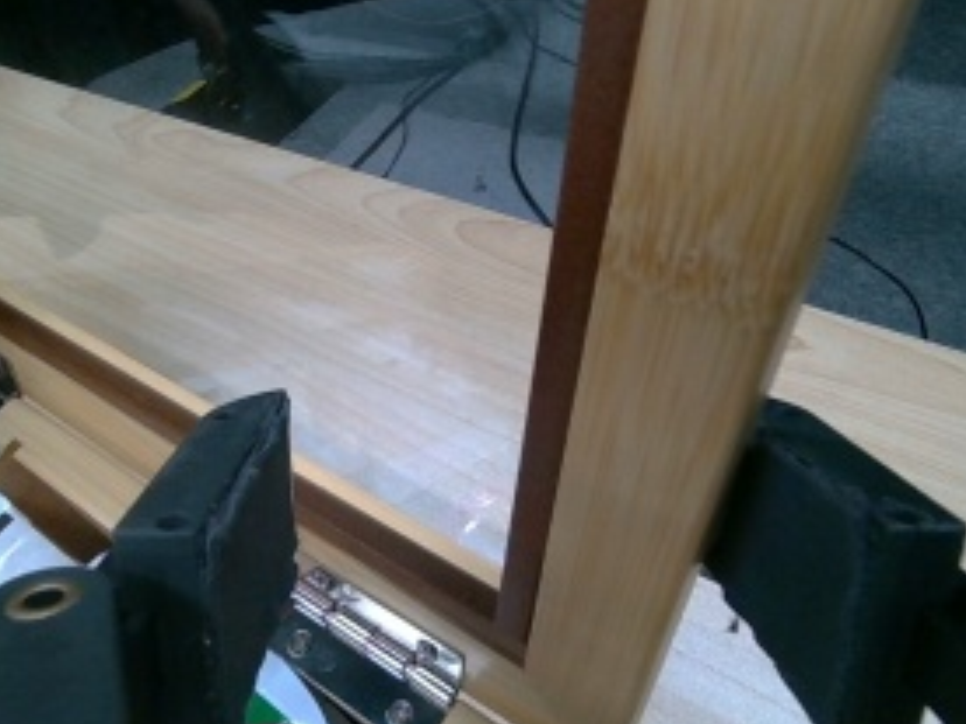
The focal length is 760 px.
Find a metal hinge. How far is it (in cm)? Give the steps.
Location: (348, 641)
Edge pixels: (340, 698), (395, 612)
Span in the image = √((395 - 340)² + (698 - 612)²) = 102 px
Actual span ≈ 1.9 cm
Distance from the camera = focal length · actual span / span in the image = 760 · 1.9 / 102 = 14.2 cm
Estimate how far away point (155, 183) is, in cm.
36.6
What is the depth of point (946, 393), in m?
0.236
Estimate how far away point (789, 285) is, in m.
0.069
